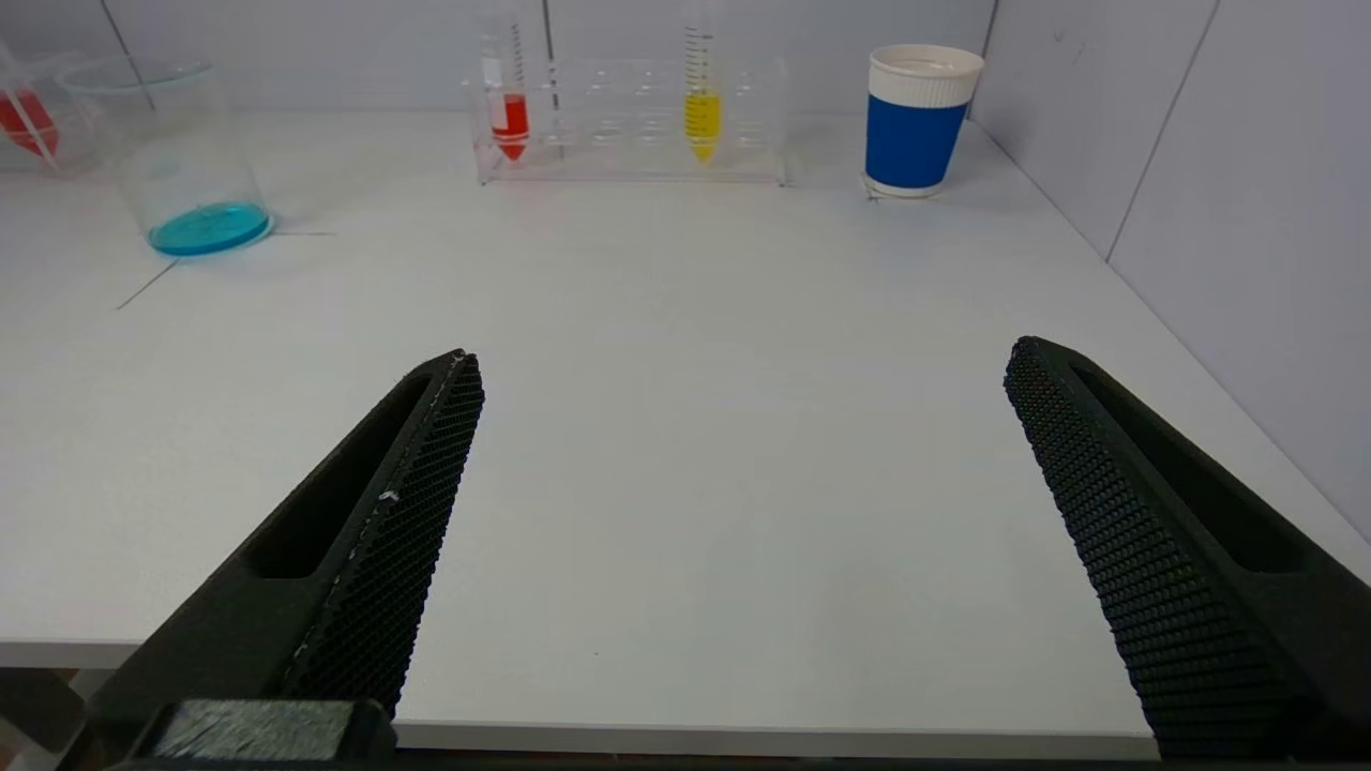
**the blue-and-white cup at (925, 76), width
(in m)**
0.063

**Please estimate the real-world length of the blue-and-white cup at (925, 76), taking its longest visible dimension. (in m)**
0.109

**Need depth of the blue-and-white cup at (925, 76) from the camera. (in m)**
0.455

